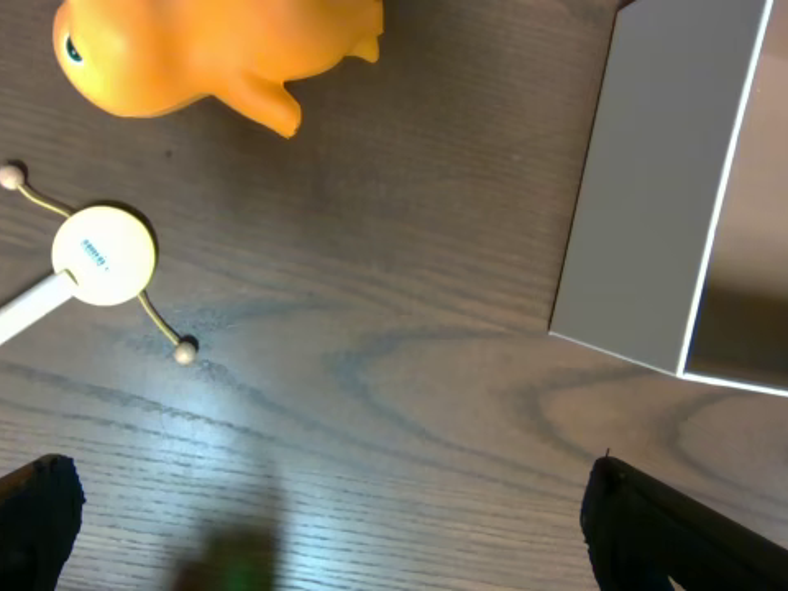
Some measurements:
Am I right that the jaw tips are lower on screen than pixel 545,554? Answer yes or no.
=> No.
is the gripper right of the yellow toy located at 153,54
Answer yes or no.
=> yes
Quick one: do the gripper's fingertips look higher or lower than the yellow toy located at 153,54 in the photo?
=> The gripper's fingertips are lower in the photo.
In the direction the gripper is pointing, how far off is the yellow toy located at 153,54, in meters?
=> The approach-axis offset between the TCP and the yellow toy located at 153,54 is 0.162m.
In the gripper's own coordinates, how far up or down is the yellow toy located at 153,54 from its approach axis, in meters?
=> The up/down move of the end effector in its own frame that lines it up with the yellow toy located at 153,54 is 0.065m up.
